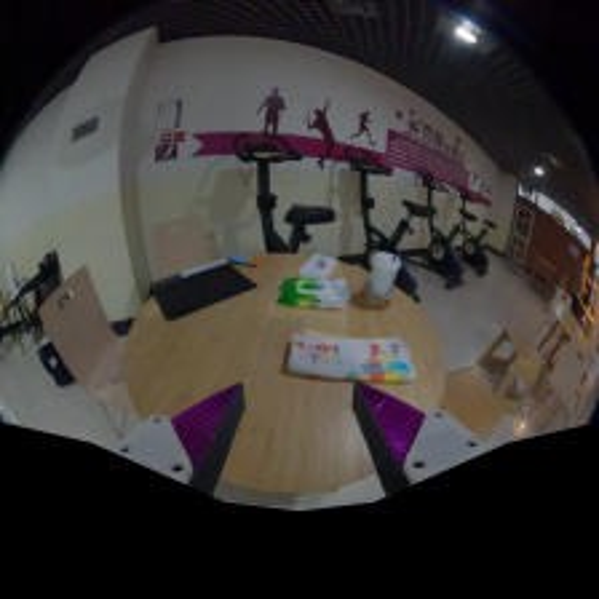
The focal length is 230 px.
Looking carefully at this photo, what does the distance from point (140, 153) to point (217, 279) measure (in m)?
1.650

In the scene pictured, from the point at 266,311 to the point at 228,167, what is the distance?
5.744 ft

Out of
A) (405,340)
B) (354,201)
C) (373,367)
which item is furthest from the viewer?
(354,201)

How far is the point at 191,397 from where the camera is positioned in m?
0.400

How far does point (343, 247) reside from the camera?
2.887 meters

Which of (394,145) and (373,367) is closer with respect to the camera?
(373,367)

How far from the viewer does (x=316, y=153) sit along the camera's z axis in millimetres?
2084

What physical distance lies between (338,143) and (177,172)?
166.0 cm

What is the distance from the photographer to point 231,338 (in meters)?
0.558

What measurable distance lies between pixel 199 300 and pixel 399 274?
1.876m

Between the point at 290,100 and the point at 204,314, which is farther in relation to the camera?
the point at 290,100

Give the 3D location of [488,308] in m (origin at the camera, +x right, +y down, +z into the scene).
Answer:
(2.539, 0.138, 2.380)

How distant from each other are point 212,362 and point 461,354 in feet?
6.791

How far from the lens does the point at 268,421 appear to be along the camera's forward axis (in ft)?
1.255

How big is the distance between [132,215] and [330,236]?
2.138 m

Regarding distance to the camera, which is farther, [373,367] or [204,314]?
[204,314]

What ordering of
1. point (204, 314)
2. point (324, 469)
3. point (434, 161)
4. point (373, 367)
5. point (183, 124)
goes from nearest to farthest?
point (324, 469)
point (373, 367)
point (204, 314)
point (183, 124)
point (434, 161)

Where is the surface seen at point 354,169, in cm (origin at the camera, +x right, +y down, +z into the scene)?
(54.3, -128.2, 203.6)

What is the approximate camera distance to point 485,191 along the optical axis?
4.073 metres

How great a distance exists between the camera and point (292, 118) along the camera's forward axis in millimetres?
1759

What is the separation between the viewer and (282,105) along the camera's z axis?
1628mm

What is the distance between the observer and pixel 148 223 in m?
1.705

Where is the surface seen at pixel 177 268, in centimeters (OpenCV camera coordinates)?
(-82.8, -20.3, 143.0)
